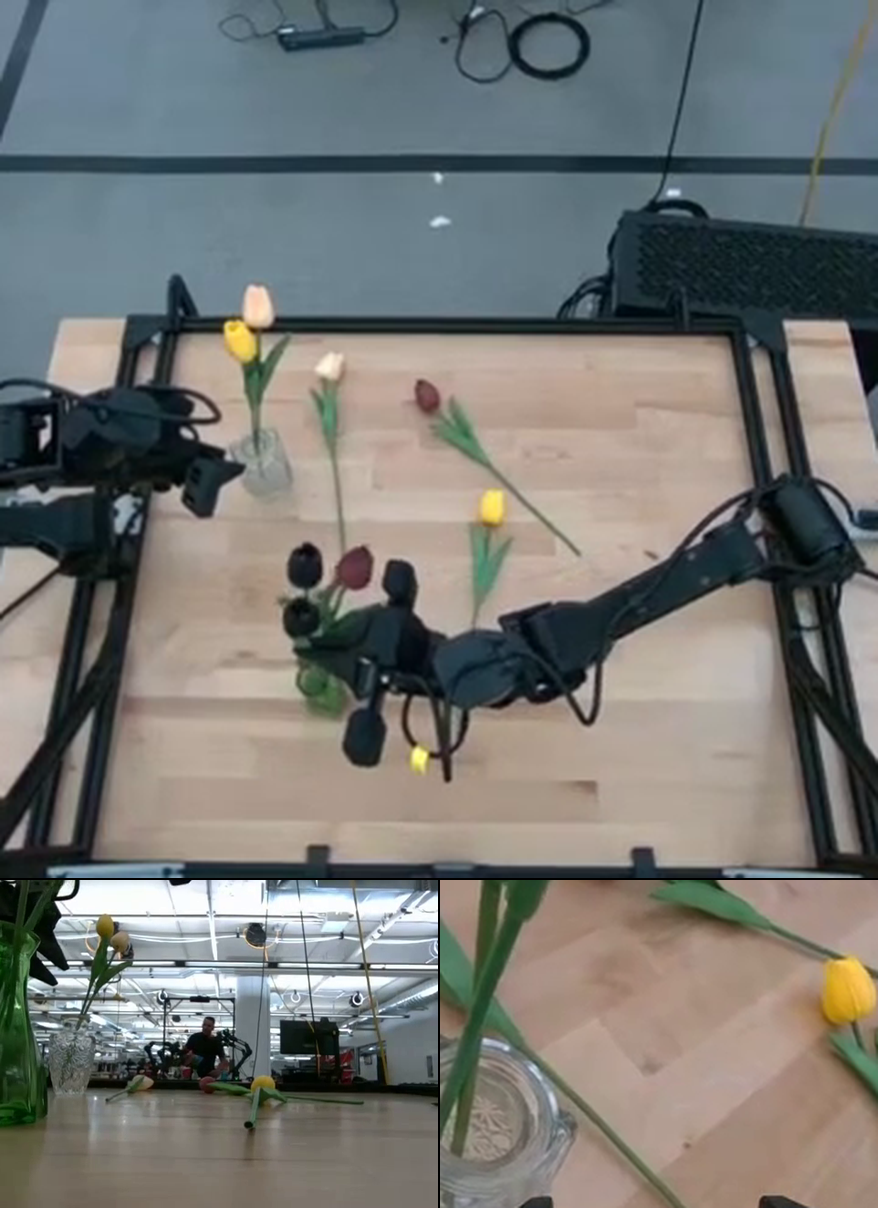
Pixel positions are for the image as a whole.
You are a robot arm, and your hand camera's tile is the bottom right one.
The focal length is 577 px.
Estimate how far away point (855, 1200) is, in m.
0.37
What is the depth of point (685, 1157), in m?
0.33
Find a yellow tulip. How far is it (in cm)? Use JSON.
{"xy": [845, 989], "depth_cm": 38.5}
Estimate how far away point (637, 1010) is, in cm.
35.1
